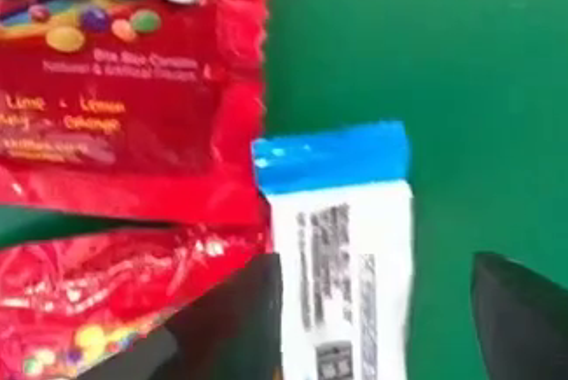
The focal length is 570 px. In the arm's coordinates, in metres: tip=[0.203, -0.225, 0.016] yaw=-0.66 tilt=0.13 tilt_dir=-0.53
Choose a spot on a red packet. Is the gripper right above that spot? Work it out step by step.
Red packet: pixel (20, 55)
Spot straight below the gripper: (368, 243)
Offset right in the picture ≈ -0.063 m
Offset up in the picture ≈ 0.044 m
Picture right, in the arm's axes = (cos(yaw), sin(yaw)) = (cos(-0.66), sin(-0.66)) = (0.790, -0.613)
Picture up, in the arm's axes = (-sin(yaw), cos(yaw)) = (0.613, 0.790)
Move = offset right * picture right + offset up * picture up = -0.063 * (0.790, -0.613) + 0.044 * (0.613, 0.790) = (-0.023, 0.073) m
Goal = tip + move = (0.203, -0.225) + (-0.023, 0.073) = (0.180, -0.152) m
Distance to move = sqrt((-0.023)^2 + 0.073^2) = 0.077 m
Lined up (within 0.02 m)? 0.077 >= 0.02, so no
